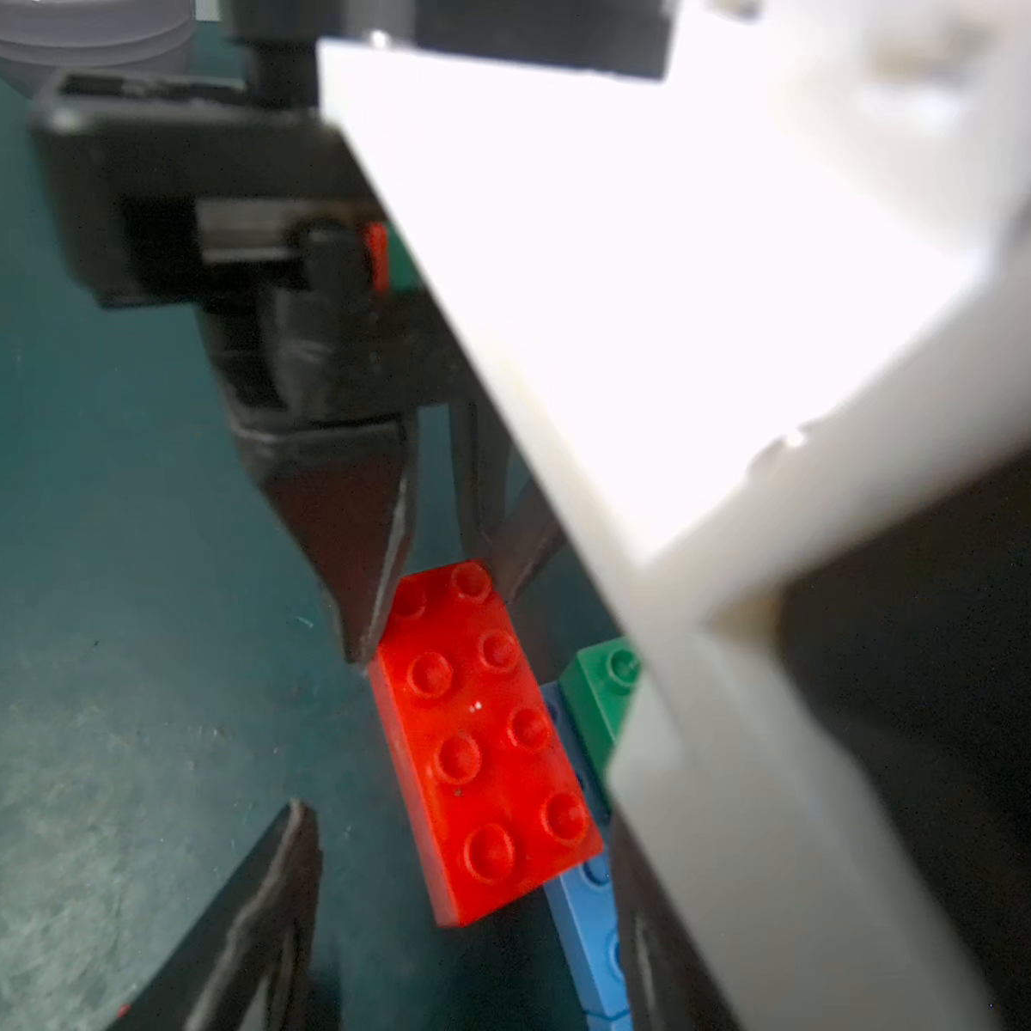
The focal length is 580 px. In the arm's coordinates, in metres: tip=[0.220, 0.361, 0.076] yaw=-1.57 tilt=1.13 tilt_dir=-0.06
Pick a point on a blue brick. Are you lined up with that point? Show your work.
Blue brick: at (577, 896)
Where the gripper would land, going straight down: (424, 871)
Gap right in the image ≈ 0.036 m
Gap up in the image ≈ -0.002 m
Image right, in the arm's axes = (cos(yaw), sin(yaw)) = (cos(-1.57), sin(-1.57)) = (0.001, -1.000)
Image up, in the arm's axes = (-sin(yaw), cos(yaw)) = (1.000, 0.001)
Move = gap right × image right + gap up × image up = 0.036 × (0.001, -1.000) + (-0.002) × (1.000, 0.001) = (-0.002, -0.036) m
New position = tip + move = (0.220, 0.361) + (-0.002, -0.036) = (0.218, 0.325) m
Distance to move = √((-0.002)² + (-0.036)²) = 0.036 m
Lined up (within 0.02 m)? 0.036 ≥ 0.02, so no
